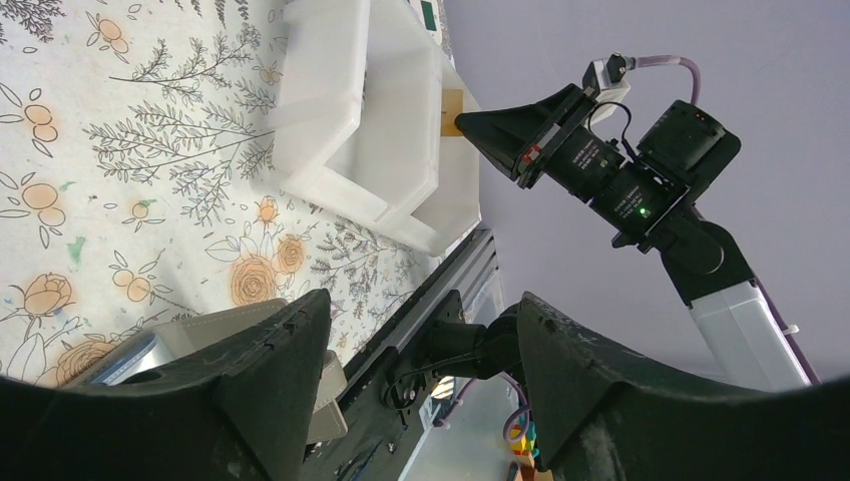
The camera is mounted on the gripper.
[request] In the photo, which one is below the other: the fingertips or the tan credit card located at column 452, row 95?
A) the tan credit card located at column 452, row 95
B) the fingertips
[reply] B
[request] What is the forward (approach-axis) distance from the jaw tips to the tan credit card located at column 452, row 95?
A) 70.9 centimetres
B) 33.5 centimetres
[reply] B
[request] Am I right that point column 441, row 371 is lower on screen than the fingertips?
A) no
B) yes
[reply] B
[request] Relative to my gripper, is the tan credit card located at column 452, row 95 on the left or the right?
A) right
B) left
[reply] A
